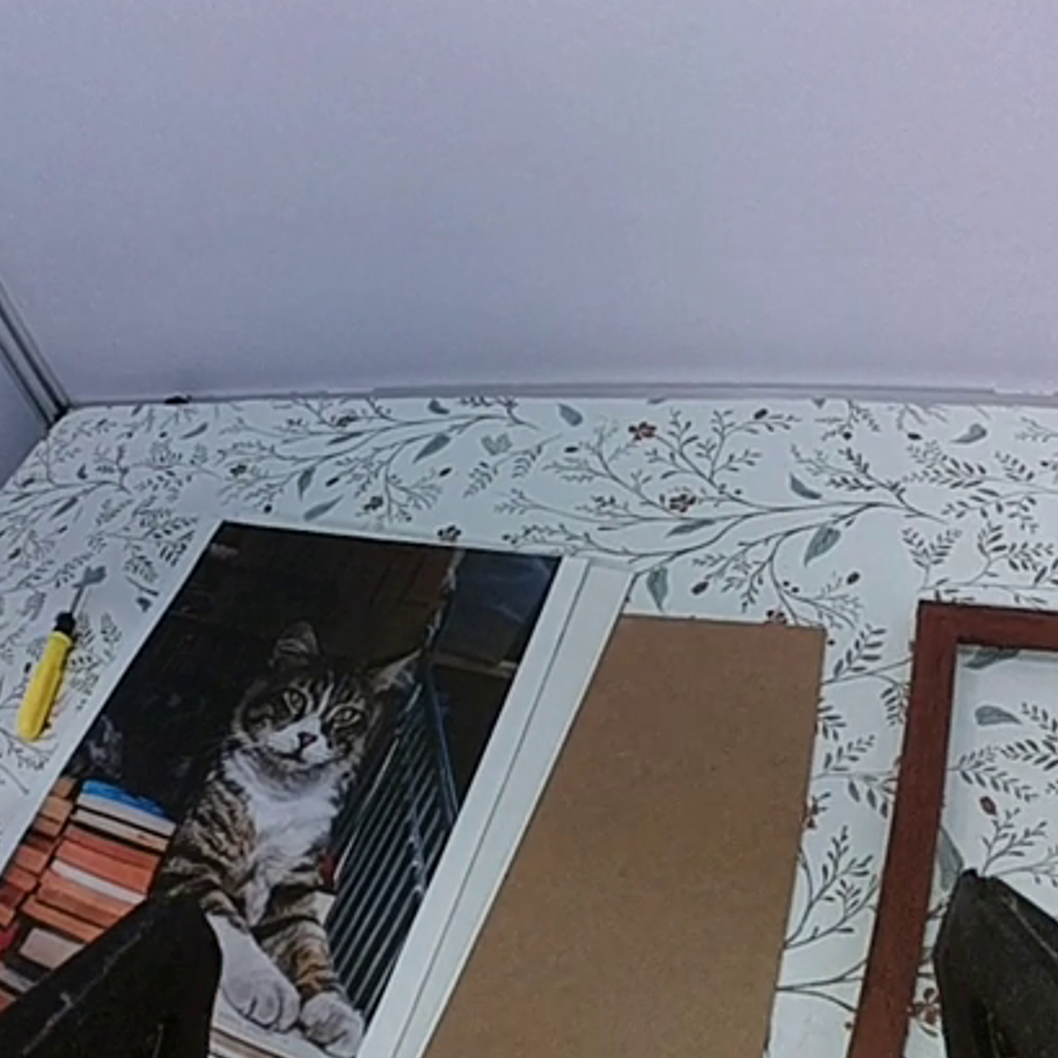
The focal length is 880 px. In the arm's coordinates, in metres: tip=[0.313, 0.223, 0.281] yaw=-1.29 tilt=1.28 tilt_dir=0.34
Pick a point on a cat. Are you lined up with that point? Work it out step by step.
Cat: pixel (241, 860)
Spot straight below the gripper: below the picture
Offset right in the picture ~ -0.230 m
Offset up in the picture ~ 0.147 m
Picture right, in the arm's axes = (cos(yaw), sin(yaw)) = (cos(-1.29), sin(-1.29)) = (0.277, -0.961)
Picture up, in the arm's axes = (-sin(yaw), cos(yaw)) = (0.961, 0.277)
Move = offset right * picture right + offset up * picture up = -0.230 * (0.277, -0.961) + 0.147 * (0.961, 0.277) = (0.078, 0.262) m
New position = tip + move = (0.313, 0.223) + (0.078, 0.262) = (0.391, 0.485) m
Distance to move = sqrt(0.078**2 + 0.262**2) = 0.273 m
Lined up (within 0.02 m)? 0.273 >= 0.02, so no
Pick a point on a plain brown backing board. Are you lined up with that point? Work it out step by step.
Plain brown backing board: pixel (616, 984)
Spot straight below the gripper: below the picture
Offset right in the picture ~ -0.040 m
Offset up in the picture ~ 0.075 m
Picture right, in the arm's axes = (cos(yaw), sin(yaw)) = (cos(-1.29), sin(-1.29)) = (0.277, -0.961)
Picture up, in the arm's axes = (-sin(yaw), cos(yaw)) = (0.961, 0.277)
Move = offset right * picture right + offset up * picture up = -0.040 * (0.277, -0.961) + 0.075 * (0.961, 0.277) = (0.061, 0.059) m
New position = tip + move = (0.313, 0.223) + (0.061, 0.059) = (0.374, 0.282) m
Distance to move = sqrt(0.061**2 + 0.059**2) = 0.085 m
Lined up (within 0.02 m)? 0.085 >= 0.02, so no
